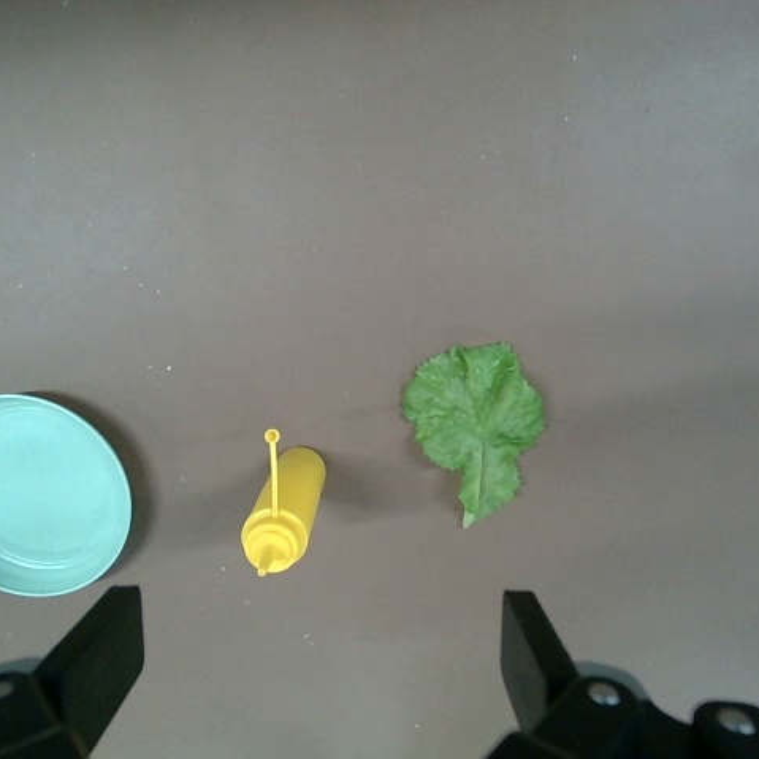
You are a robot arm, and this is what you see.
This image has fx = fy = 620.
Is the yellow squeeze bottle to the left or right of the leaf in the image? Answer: left
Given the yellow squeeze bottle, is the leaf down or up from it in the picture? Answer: up
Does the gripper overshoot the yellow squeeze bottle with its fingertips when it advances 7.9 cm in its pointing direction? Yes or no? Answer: no
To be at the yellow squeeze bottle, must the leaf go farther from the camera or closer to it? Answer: closer
